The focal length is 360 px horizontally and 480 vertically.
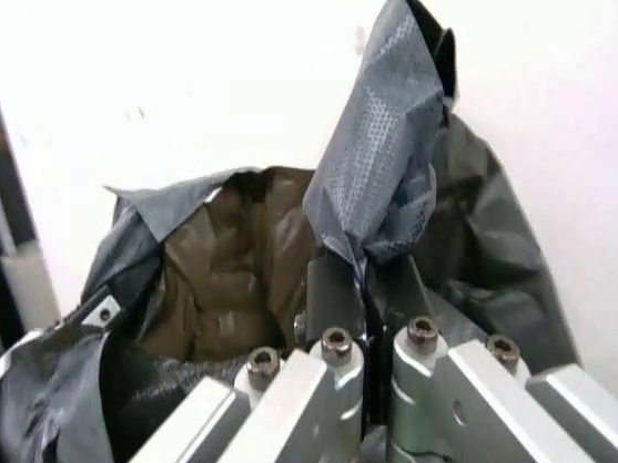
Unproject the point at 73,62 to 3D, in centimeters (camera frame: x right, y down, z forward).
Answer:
(-40.7, -21.9, 62.9)

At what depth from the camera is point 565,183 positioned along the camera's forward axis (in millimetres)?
428

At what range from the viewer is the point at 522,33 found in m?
0.415

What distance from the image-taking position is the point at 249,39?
1.719 feet

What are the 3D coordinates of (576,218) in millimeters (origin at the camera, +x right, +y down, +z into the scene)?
(327, -12, 431)

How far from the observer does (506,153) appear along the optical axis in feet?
1.451

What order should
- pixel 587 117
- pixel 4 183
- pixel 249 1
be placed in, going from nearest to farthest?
1. pixel 587 117
2. pixel 249 1
3. pixel 4 183

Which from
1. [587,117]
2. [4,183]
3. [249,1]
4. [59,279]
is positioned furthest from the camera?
[4,183]

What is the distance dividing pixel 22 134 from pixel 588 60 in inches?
36.18

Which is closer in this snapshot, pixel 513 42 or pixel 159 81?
pixel 513 42

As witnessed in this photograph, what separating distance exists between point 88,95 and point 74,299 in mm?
323

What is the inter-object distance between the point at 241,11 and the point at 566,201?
469 millimetres

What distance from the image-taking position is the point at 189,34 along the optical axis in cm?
55.2

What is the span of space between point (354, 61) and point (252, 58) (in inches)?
5.94

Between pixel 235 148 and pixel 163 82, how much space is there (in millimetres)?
146

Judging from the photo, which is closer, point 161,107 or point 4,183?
point 161,107

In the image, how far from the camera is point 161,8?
21.94 inches

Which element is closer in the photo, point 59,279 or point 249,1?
point 249,1

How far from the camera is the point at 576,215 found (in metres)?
0.431

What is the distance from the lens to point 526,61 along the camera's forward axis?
0.418m

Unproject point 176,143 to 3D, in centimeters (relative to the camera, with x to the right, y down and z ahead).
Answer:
(-21.8, -10.9, 59.8)

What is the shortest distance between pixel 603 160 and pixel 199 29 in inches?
21.65

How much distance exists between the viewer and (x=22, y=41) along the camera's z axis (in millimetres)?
653
